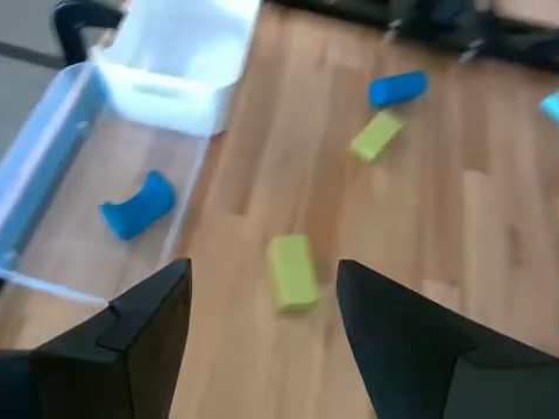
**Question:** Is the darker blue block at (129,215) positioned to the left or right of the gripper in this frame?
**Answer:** left

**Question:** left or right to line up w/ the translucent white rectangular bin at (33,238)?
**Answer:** left

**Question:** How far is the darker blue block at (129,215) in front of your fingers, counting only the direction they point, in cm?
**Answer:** approx. 21.0 cm

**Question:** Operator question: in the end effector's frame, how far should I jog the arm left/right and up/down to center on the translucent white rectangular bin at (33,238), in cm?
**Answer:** left 19.0 cm; down 7.7 cm

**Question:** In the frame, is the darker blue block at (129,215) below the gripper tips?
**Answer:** no

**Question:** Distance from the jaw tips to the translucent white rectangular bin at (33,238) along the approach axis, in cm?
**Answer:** approx. 20.5 cm

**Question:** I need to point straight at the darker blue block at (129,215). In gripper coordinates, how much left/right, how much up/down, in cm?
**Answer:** left 10.4 cm; down 5.8 cm

